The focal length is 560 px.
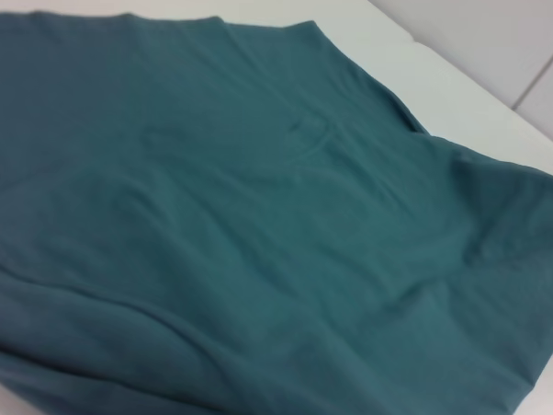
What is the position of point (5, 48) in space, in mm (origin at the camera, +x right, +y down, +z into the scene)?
(-183, -108, 383)

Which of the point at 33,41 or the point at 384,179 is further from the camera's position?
the point at 384,179

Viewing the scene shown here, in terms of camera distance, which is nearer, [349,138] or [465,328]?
[465,328]

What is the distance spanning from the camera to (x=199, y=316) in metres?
0.277

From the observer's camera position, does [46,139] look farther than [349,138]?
No

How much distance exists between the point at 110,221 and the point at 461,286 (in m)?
0.248

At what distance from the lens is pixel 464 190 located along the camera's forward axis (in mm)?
504

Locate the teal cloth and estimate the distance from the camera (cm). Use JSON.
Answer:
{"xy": [265, 226], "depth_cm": 35.7}

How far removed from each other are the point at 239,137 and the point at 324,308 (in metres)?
0.164

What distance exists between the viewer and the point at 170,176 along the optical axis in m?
0.356

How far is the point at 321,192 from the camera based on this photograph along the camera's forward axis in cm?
41.5

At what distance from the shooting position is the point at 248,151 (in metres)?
0.419

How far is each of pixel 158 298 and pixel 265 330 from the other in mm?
57

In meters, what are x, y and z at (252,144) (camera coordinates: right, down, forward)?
(-0.019, -0.049, 0.430)

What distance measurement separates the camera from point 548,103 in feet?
2.627

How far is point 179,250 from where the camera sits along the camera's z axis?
303 mm

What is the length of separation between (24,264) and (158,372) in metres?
0.078

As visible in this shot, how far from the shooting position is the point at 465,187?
0.507 metres
